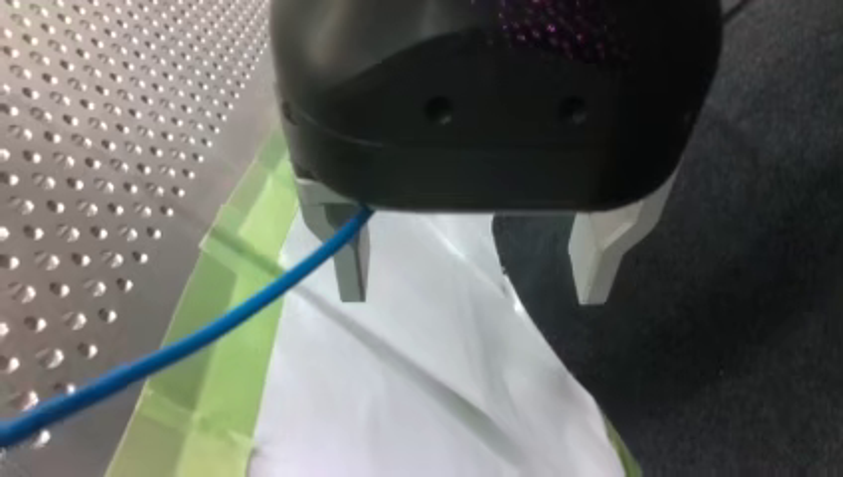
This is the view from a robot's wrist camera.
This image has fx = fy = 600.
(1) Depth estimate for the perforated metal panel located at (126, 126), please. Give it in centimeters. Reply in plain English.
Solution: From the viewpoint of this photo, the perforated metal panel located at (126, 126) is 32.9 centimeters away.
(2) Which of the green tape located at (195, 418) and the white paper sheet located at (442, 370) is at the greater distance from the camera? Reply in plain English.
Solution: Of the two, the green tape located at (195, 418) and the white paper sheet located at (442, 370), the farther is the white paper sheet.
